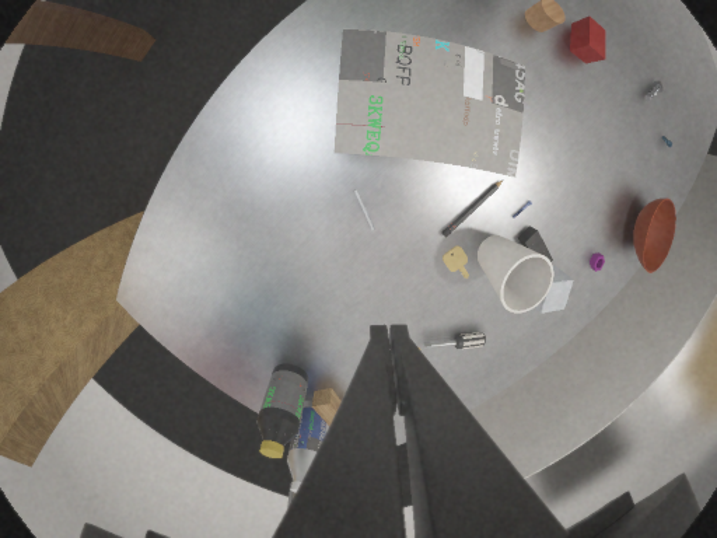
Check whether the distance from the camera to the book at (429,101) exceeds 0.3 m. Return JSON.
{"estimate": false}
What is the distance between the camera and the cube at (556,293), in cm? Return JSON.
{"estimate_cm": 27}
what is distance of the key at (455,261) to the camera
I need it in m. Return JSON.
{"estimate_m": 0.30}
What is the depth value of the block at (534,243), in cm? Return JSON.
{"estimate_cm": 27}
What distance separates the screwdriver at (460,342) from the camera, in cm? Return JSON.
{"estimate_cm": 34}
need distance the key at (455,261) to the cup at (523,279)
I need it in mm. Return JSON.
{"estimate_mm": 86}
